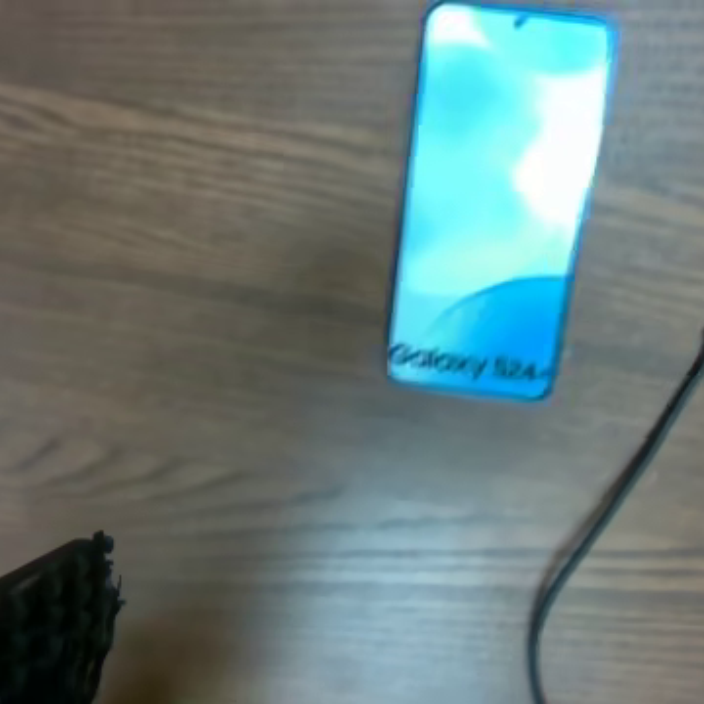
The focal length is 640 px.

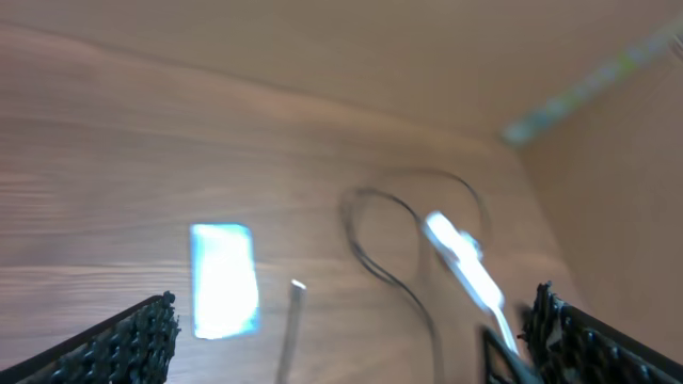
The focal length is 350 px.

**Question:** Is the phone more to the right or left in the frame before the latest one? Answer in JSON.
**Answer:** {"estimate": "right"}

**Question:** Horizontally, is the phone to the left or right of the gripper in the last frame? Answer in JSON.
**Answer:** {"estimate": "left"}

